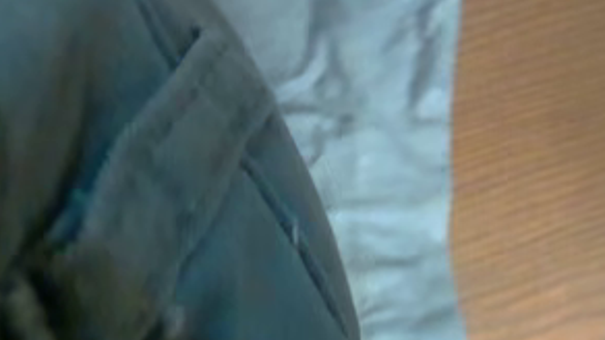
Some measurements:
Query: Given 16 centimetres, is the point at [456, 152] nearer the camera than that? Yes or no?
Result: no
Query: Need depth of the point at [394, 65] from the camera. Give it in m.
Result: The camera is 0.307 metres from the point at [394, 65].
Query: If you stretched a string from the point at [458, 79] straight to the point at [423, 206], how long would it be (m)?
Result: Around 0.061 metres, point to point.
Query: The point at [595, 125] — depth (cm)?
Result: About 33.9 centimetres from the camera.
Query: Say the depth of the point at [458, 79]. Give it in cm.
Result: I'd say 31.7 centimetres.
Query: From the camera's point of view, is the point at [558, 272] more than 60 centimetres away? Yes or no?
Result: no
